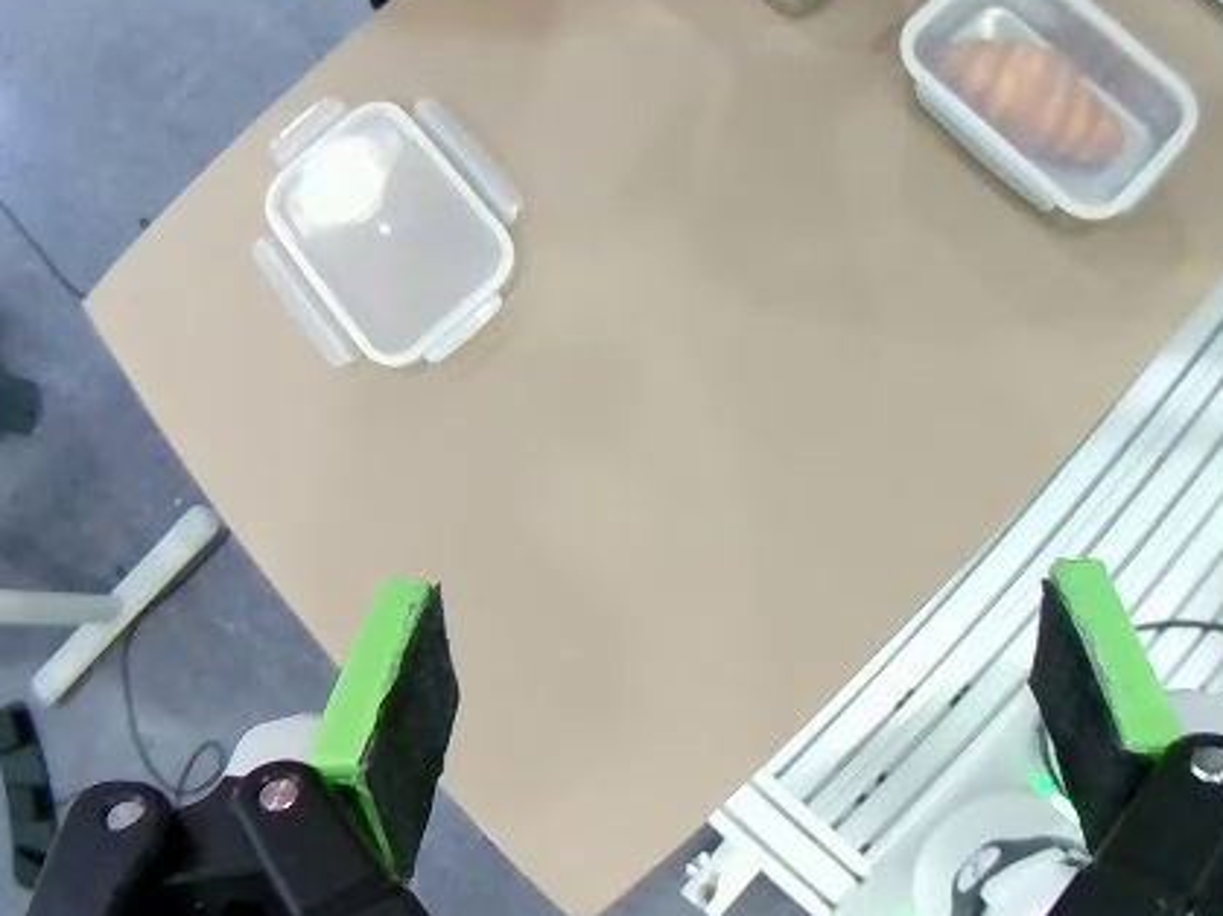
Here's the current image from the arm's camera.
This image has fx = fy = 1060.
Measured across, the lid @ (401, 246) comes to 135mm.
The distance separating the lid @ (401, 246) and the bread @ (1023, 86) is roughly 456mm.
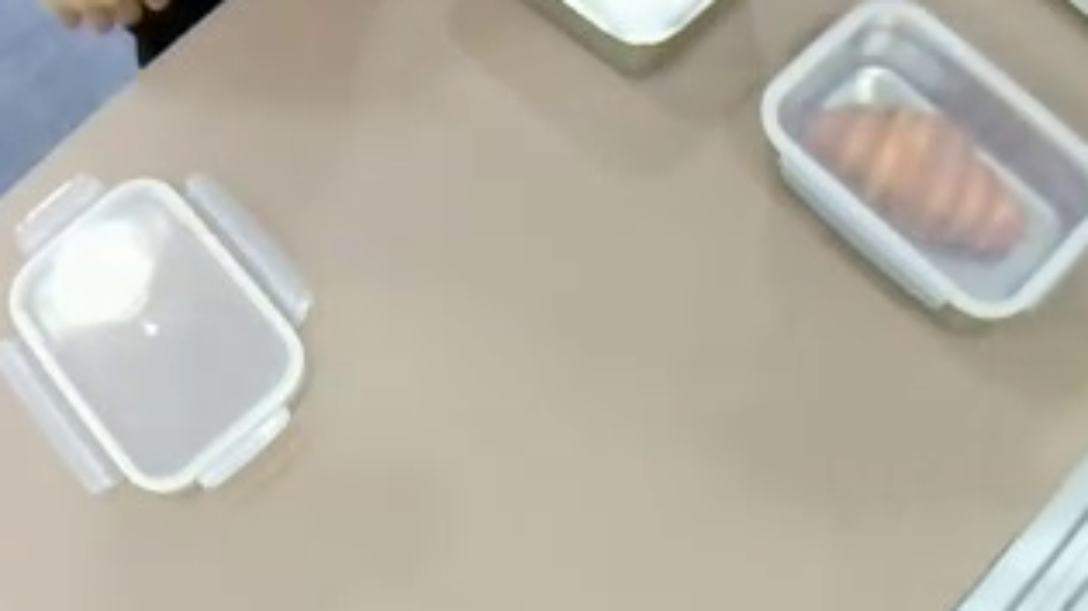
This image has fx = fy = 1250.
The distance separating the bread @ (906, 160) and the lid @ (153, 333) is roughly 462mm.
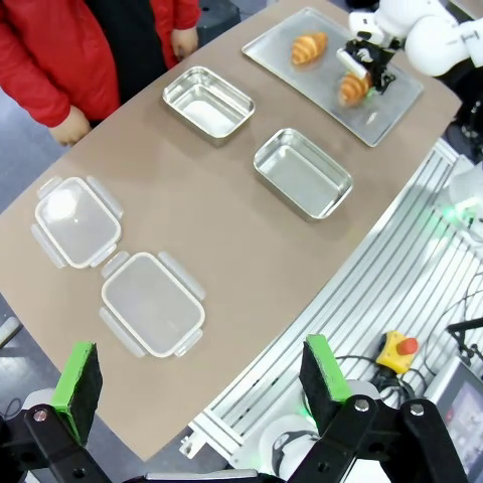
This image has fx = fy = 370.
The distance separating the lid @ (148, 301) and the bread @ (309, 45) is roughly 716mm.
